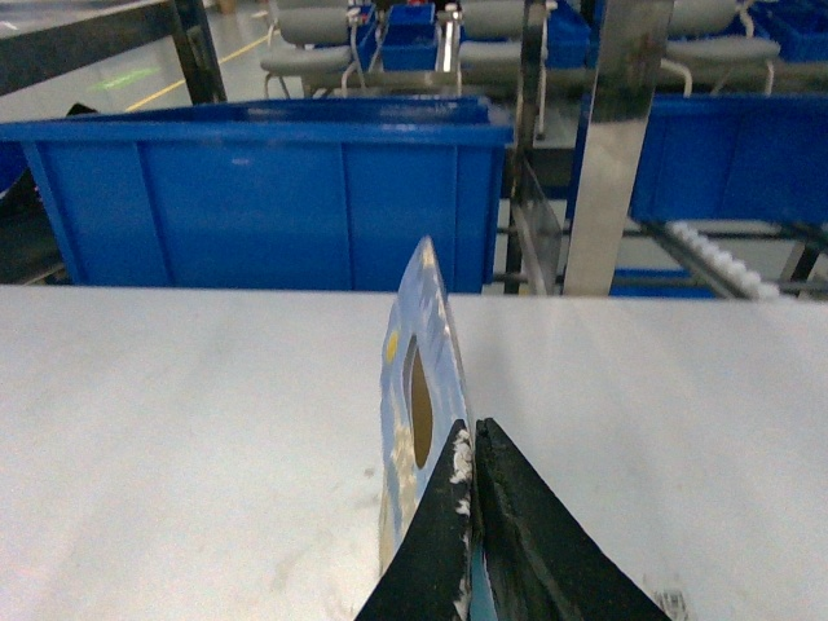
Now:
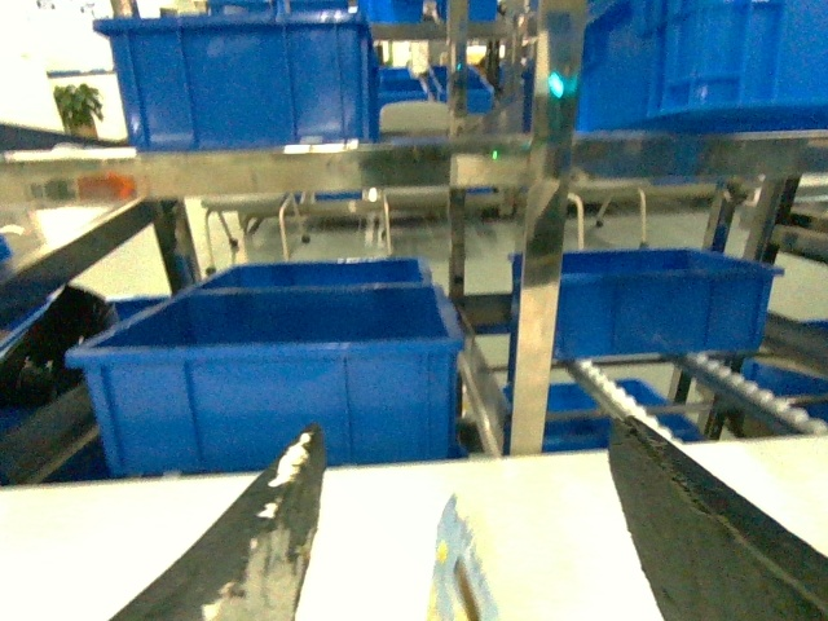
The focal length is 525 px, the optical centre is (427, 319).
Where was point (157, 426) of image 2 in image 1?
[116, 232]
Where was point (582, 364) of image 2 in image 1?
[676, 225]
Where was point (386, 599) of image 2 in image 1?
[350, 456]
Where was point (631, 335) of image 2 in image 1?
[747, 193]
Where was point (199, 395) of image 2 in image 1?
[161, 192]
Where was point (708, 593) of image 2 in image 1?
on the gripper
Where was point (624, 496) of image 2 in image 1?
on the gripper
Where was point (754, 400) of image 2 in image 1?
out of view
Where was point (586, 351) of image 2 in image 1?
[683, 209]
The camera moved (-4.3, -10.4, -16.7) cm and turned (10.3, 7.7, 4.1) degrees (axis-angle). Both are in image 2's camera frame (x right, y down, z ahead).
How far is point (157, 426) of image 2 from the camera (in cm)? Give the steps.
Same point in image 1: (116, 232)
Lens distortion: small
With the camera's turn undone = (116, 232) rotated by (-10.3, -7.7, -4.1) degrees = (13, 350)
Parallax in x = 13 - 157 = -144 px
Pixels from centre = 13 - 427 = -414 px
Depth = (focal length * move right - pixels from centre * move ahead) / parallax = (525 * (-4.3) - (-414) * (-16.7)) / (-144) = (-2257.5 - 6913.8) / (-144) = -9171.3 / (-144) = 63.7 cm
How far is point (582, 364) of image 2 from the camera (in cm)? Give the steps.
Same point in image 1: (676, 225)
Lens distortion: small
With the camera's turn undone = (676, 225) rotated by (-10.3, -7.7, -4.1) degrees = (587, 309)
Parallax in y = 309 - 364 = -55 px
Pixels from centre = 309 - 319 = -10 px
Depth = (focal length * move down - pixels from centre * move ahead) / parallax = (525 * (-10.4) - (-10) * (-16.7)) / (-55) = (-5460 - 167) / (-55) = -5627 / (-55) = 102.3 cm
